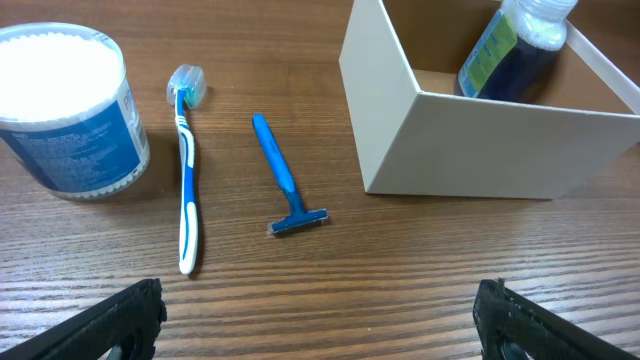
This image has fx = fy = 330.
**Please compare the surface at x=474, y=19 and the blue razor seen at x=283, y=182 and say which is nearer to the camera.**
The blue razor seen at x=283, y=182.

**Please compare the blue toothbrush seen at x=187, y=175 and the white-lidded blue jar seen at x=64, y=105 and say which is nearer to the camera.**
The white-lidded blue jar.

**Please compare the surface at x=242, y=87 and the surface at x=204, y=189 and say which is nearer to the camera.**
The surface at x=204, y=189.

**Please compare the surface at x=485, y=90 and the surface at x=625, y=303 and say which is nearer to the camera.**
The surface at x=625, y=303.

